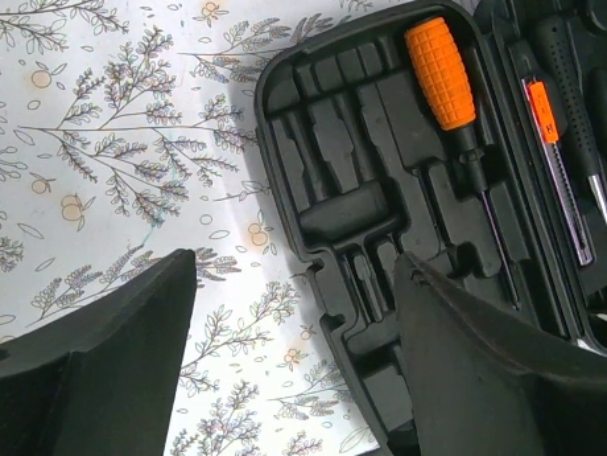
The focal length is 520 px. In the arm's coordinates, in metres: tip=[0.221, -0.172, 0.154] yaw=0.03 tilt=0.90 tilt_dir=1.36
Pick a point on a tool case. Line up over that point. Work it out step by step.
Tool case: at (322, 157)
Spot straight below the gripper: (221, 227)
Offset right in the picture ~ 0.050 m
Offset up in the picture ~ 0.038 m
Picture right, in the arm's axes = (cos(yaw), sin(yaw)) = (cos(0.03), sin(0.03)) = (1.000, 0.030)
Picture up, in the arm's axes = (-sin(yaw), cos(yaw)) = (-0.030, 1.000)
Move = offset right * picture right + offset up * picture up = 0.050 * (1.000, 0.030) + 0.038 * (-0.030, 1.000) = (0.049, 0.040) m
New position = tip + move = (0.221, -0.172) + (0.049, 0.040) = (0.270, -0.132) m
Distance to move = sqrt(0.049**2 + 0.040**2) = 0.063 m
Lined up before the move (within 0.02 m)? 0.063 >= 0.02, so no
